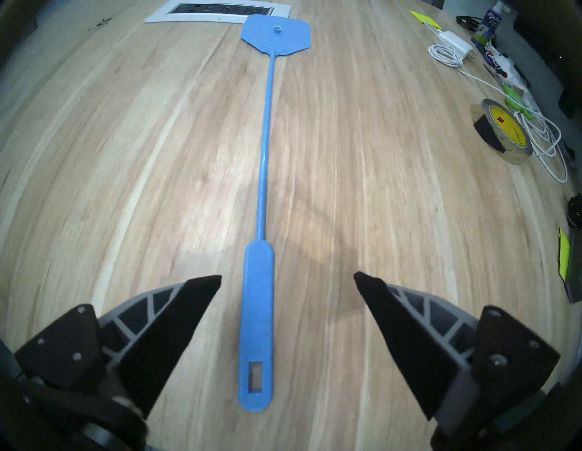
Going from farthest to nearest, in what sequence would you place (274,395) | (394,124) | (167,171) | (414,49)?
1. (414,49)
2. (394,124)
3. (167,171)
4. (274,395)

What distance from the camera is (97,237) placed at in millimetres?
157

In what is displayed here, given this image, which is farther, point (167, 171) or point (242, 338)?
point (167, 171)

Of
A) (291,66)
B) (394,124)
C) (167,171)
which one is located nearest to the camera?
(167,171)

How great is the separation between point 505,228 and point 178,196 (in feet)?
1.127

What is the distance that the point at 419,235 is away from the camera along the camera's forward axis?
0.193m

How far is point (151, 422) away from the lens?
114 millimetres

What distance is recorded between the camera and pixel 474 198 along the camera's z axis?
22.1cm

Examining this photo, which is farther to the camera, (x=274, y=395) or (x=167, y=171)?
(x=167, y=171)

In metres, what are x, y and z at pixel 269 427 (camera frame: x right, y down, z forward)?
(-0.012, 0.136, 0.124)

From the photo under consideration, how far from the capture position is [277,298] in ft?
0.519

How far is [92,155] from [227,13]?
331mm

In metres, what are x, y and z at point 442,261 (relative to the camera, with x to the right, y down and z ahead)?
(0.140, 0.037, 0.186)

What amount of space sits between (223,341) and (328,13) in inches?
21.38

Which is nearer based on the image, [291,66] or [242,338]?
[242,338]

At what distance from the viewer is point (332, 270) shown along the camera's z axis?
0.171 m

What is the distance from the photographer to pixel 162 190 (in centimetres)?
18.0

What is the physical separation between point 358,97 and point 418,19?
0.487 metres

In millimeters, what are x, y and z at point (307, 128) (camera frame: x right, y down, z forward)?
(21, -96, 227)

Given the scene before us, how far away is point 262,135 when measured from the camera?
0.215 meters

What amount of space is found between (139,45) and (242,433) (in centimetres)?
46.3

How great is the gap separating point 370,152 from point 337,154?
0.122 ft

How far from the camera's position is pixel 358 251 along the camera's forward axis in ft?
0.592
